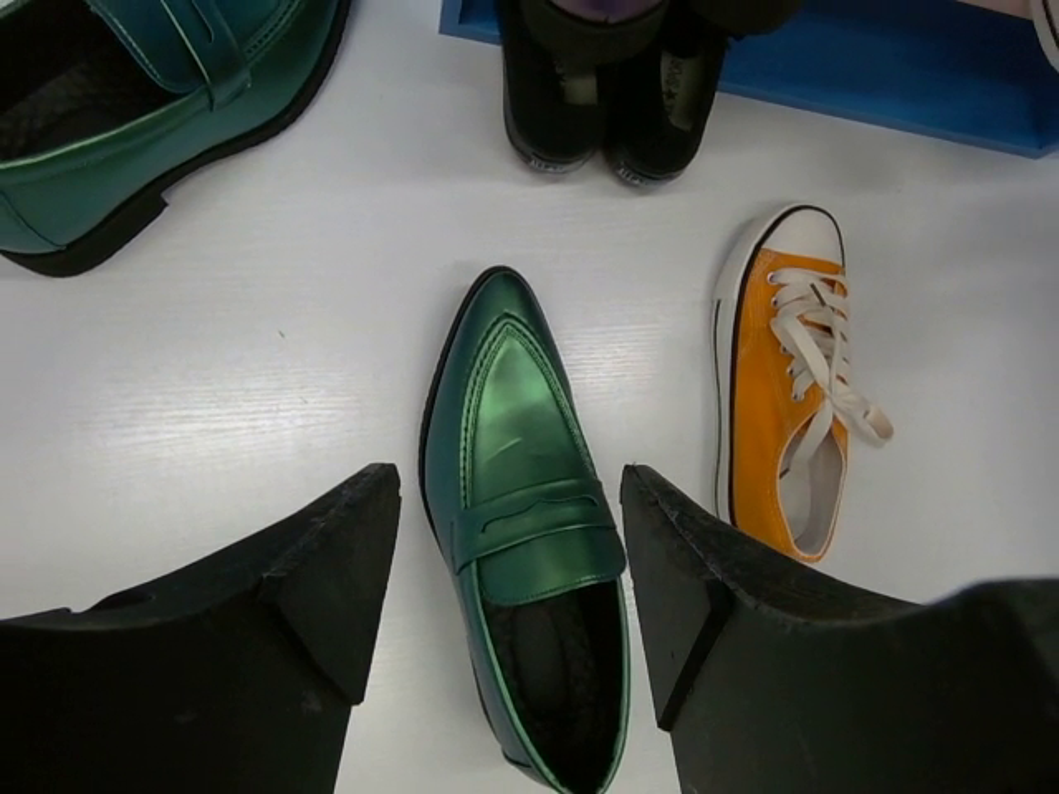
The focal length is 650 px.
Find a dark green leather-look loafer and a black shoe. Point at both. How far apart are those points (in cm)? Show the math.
Dark green leather-look loafer: at (513, 492), depth: about 36.4 cm
Black shoe: at (556, 42), depth: about 31.0 cm
Difference in the image plane: about 22.5 cm
Depth difference = 36.4 - 31.0 = 5.4 cm
Total distance = sqrt(difference in the image plane^2 + depth difference^2) = sqrt(22.5^2 + 5.4^2) = 23.1 cm
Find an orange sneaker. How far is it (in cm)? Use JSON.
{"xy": [788, 404], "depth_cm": 41.1}
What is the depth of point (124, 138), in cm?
31.7
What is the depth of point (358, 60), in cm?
42.2
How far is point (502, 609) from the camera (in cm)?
35.8
